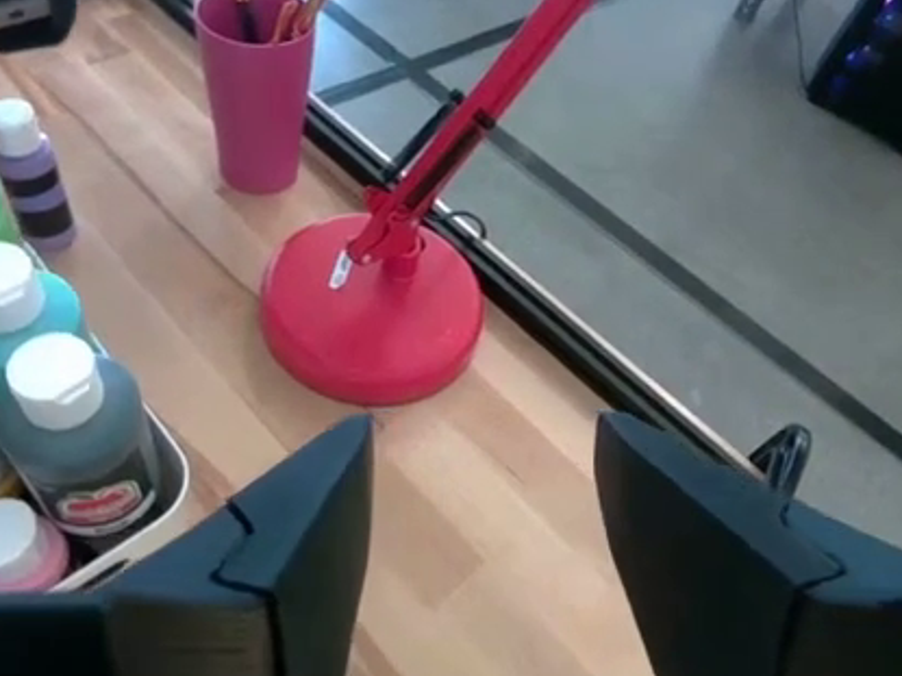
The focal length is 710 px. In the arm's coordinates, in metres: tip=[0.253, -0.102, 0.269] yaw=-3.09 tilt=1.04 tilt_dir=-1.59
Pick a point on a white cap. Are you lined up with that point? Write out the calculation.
White cap: pixel (53, 368)
Spot straight below the gripper: below the image
Offset right in the image ≈ -0.126 m
Offset up in the image ≈ 0.084 m
Image right, in the arm's axes = (cos(yaw), sin(yaw)) = (cos(-3.09), sin(-3.09)) = (-0.999, -0.052)
Image up, in the arm's axes = (-sin(yaw), cos(yaw)) = (0.052, -0.999)
Move = offset right · image right + offset up · image up = -0.126 · (-0.999, -0.052) + 0.084 · (0.052, -0.999) = (0.130, -0.077) m
Target = tip + move = (0.253, -0.102) + (0.130, -0.077) = (0.383, -0.179) m
Length of the move = √(0.130² + (-0.077)²) = 0.151 m
Lined up (within 0.02 m)? 0.151 ≥ 0.02, so no
